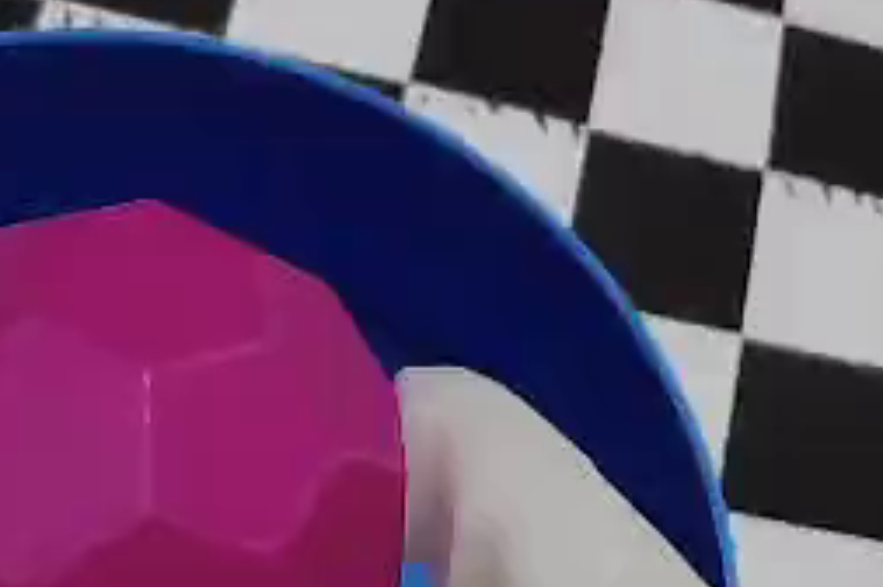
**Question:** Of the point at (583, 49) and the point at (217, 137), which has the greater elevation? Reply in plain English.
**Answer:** The point at (217, 137) is higher.

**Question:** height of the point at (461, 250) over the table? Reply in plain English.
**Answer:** It's 2.6 centimeters up.

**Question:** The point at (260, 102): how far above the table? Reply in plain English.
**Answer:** Its height is 3.5 centimeters.

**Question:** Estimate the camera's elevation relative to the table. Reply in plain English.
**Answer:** The camera is at 17.4 centimeters.

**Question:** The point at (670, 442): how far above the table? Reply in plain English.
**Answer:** Its height is 3.6 centimeters.

